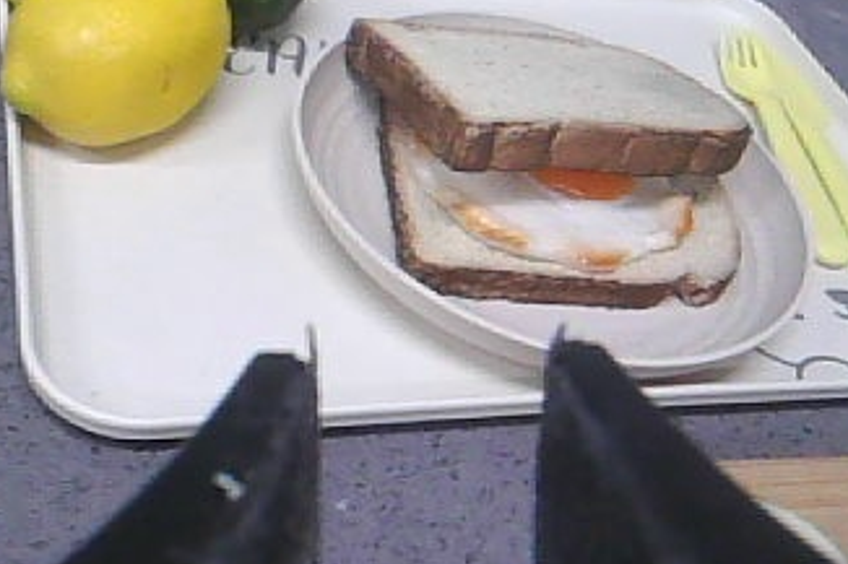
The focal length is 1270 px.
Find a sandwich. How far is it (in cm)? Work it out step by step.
Location: (555, 162)
Edge pixels: (382, 151), (724, 173)
Span in pixels = √((724 − 382)² + (173 − 151)²) = 343 px
True span ≈ 12.5 cm
Distance = focal length × true span ÷ span in pixels = 1270 × 12.5 ÷ 343 = 46.3 cm
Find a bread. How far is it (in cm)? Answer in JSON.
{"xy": [513, 97], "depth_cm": 44.1}
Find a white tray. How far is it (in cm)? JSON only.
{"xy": [178, 256], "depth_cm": 41.7}
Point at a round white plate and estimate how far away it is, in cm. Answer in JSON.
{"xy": [675, 339], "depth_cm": 44.1}
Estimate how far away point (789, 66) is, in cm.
62.2
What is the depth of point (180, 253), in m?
0.418
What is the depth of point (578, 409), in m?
0.103
